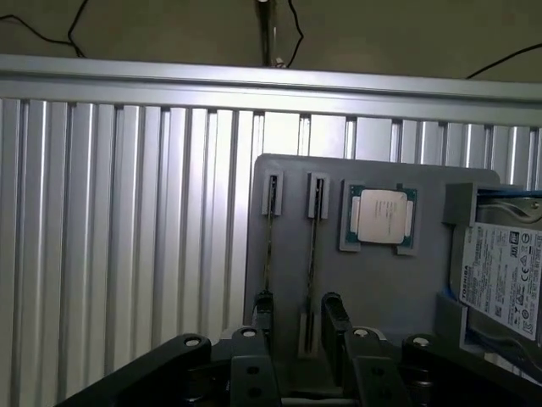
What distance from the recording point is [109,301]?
290 mm

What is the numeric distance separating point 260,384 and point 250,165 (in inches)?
8.85

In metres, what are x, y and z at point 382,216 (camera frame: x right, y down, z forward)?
(0.088, 0.007, 0.263)

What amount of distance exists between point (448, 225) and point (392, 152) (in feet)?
0.251

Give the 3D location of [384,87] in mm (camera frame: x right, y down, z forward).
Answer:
(98, -103, 285)

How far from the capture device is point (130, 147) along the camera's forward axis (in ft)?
0.942

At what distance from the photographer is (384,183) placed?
275 mm

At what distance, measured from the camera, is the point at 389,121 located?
0.936 ft

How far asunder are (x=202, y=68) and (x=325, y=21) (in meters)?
1.011

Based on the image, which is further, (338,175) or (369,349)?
(338,175)

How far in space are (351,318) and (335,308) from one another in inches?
5.98

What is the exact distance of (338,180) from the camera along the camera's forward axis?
0.276 m

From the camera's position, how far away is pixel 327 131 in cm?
28.6

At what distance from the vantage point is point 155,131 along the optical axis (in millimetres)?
288

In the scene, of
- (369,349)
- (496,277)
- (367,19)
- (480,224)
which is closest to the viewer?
(369,349)

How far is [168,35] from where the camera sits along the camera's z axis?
1.125 metres

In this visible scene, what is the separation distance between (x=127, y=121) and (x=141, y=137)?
0.057 feet

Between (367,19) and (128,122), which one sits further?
(367,19)

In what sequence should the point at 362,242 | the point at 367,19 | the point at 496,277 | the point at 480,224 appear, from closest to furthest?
the point at 496,277 → the point at 480,224 → the point at 362,242 → the point at 367,19

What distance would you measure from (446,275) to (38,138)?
1.206 ft

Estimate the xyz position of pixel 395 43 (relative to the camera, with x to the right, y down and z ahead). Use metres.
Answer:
(0.424, -0.557, 1.124)

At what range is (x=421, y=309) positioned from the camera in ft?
0.908

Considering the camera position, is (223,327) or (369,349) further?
(223,327)
